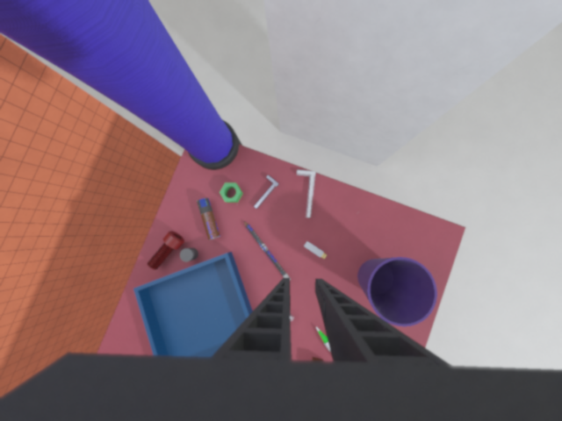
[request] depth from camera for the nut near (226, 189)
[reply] 413 mm, roughly.
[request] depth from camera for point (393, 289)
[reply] 380 mm, roughly.
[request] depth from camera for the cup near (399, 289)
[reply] 369 mm, roughly.
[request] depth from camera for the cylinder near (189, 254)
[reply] 393 mm, roughly.
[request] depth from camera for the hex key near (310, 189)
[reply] 408 mm, roughly.
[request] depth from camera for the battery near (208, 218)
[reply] 400 mm, roughly.
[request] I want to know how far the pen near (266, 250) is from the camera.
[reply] 402 mm.
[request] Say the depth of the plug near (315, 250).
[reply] Maybe 401 mm.
